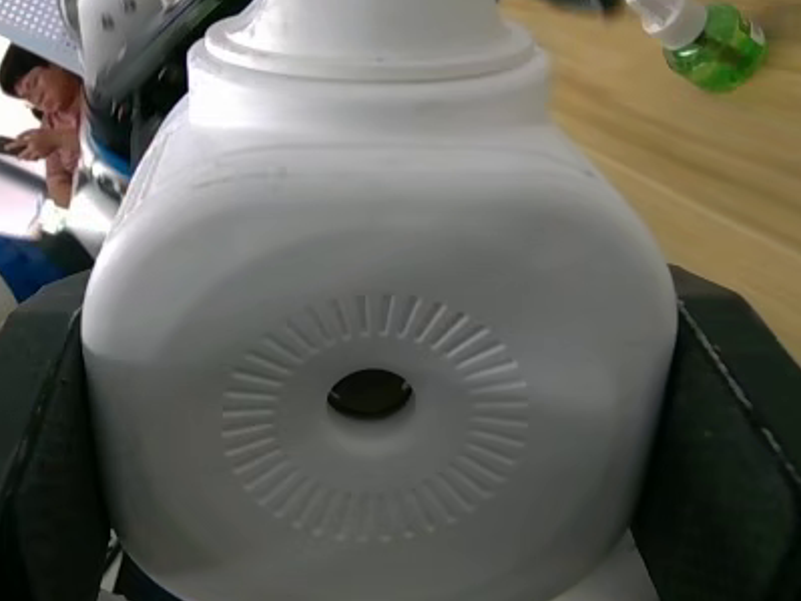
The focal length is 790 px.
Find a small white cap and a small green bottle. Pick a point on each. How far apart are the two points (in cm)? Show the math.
Small white cap: pixel (673, 17), depth ≈ 41.2 cm
Small green bottle: pixel (713, 47), depth ≈ 41.8 cm
Gap across the image ≈ 2.9 cm
Depth gap = 41.8 - 41.2 = 0.6 cm
Straight-line distance = sqrt(gap across the image^2 + depth gap^2) = sqrt(2.9^2 + 0.6^2) = 3.0 cm
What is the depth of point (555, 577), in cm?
8.2
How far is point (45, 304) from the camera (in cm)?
8.4
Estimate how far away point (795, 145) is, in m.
0.381
